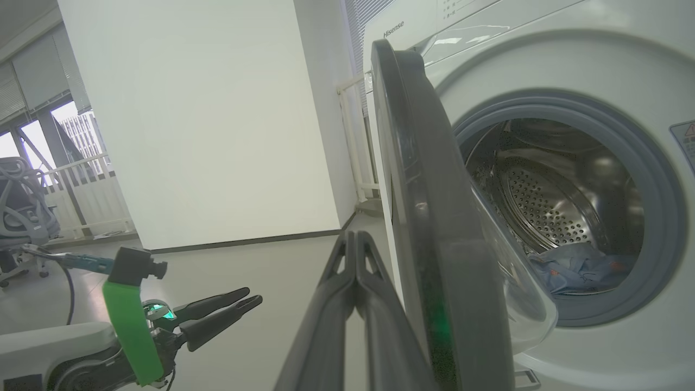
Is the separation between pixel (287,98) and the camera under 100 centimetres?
no
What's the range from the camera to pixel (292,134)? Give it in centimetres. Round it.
192 centimetres
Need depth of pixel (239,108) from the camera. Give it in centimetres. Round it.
193 centimetres
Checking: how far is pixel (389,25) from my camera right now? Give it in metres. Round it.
0.48 metres
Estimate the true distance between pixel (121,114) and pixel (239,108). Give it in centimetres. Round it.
111 centimetres
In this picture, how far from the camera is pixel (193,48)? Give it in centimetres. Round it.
185 centimetres
